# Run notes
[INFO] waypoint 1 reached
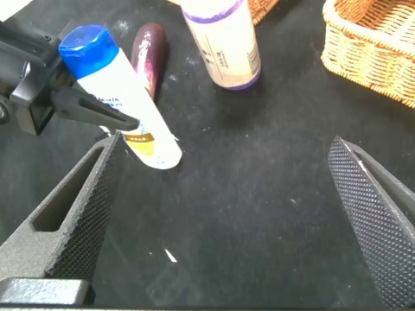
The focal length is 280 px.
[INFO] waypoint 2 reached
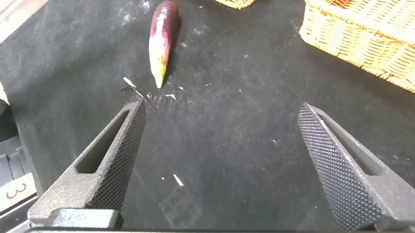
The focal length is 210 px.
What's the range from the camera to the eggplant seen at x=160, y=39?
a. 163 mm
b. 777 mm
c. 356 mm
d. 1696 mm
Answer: c. 356 mm
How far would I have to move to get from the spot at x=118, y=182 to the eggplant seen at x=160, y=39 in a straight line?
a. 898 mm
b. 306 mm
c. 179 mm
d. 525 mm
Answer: b. 306 mm
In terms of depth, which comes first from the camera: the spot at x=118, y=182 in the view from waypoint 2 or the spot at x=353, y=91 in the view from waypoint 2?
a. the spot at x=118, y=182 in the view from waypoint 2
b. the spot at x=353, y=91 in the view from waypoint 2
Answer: a. the spot at x=118, y=182 in the view from waypoint 2
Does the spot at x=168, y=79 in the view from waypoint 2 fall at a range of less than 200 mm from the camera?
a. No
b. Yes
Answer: a. No
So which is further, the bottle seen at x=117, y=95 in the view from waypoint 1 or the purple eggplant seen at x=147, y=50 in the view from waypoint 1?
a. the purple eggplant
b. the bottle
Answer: a. the purple eggplant
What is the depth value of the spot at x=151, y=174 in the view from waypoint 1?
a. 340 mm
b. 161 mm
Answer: a. 340 mm
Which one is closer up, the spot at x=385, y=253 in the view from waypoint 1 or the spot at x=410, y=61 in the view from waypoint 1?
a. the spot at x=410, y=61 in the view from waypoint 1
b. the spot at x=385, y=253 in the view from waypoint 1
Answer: b. the spot at x=385, y=253 in the view from waypoint 1
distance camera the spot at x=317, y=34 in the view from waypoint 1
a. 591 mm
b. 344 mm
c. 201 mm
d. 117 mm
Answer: b. 344 mm
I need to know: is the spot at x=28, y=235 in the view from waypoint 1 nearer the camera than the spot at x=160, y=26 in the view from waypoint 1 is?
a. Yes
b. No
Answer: a. Yes
